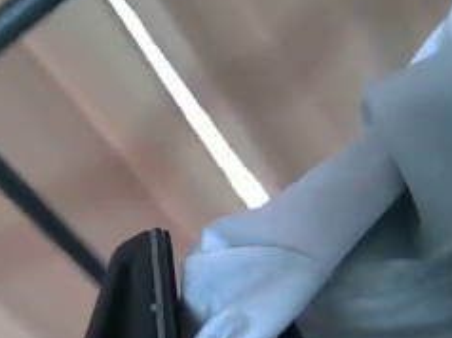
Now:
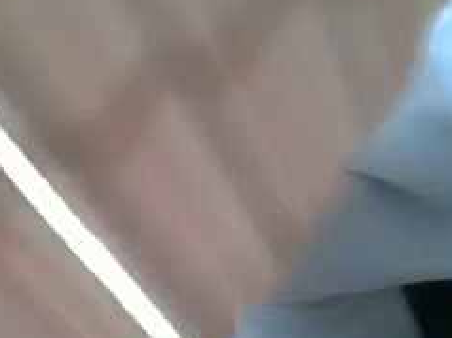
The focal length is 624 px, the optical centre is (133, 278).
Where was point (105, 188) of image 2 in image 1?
[272, 133]
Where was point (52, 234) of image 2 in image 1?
[211, 179]
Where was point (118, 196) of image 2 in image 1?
[285, 142]
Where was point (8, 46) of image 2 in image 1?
out of view
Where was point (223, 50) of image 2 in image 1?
out of view
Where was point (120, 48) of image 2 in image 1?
out of view
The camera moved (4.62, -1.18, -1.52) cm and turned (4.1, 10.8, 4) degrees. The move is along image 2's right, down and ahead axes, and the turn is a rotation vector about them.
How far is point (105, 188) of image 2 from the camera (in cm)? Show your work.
In image 1: (272, 133)
Lens distortion: small
Corrected for the turn = (272, 133) rotated by (-4.1, -10.8, -4) degrees = (143, 177)
Shift in x = 143 − 105 = 38 px
Pixels from centre = 143 − 133 = 10 px
Depth = (focal length × move right − pixels from centre × move ahead) ÷ shift = (624 × 4.62 − 10 × (-1.52)) ÷ 38 = (2882.88 − (-15.2)) ÷ 38 = 2898.08 ÷ 38 = 76.3 cm
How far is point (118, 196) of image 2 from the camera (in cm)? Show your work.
In image 1: (285, 142)
Lens distortion: small
Corrected for the turn = (285, 142) rotated by (-4.1, -10.8, -4) degrees = (156, 185)
Shift in x = 156 − 118 = 38 px
Pixels from centre = 156 − 133 = 23 px
Depth = (focal length × move right − pixels from centre × move ahead) ÷ shift = (624 × 4.62 − 23 × (-1.52)) ÷ 38 = (2882.88 − (-34.96)) ÷ 38 = 2917.84 ÷ 38 = 76.8 cm
